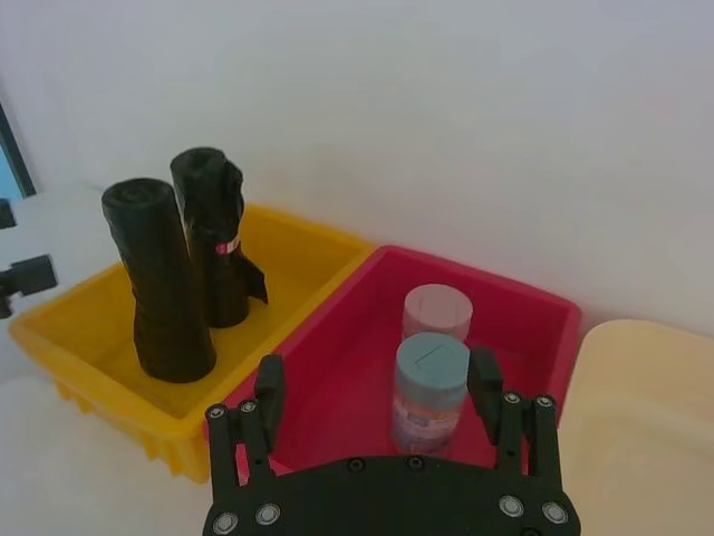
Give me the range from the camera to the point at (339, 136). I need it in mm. Somewhere near 398 mm.
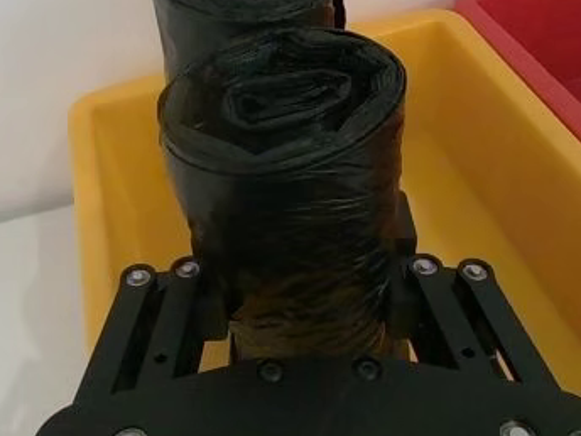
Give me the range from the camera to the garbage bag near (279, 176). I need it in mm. Somewhere near 127 mm.
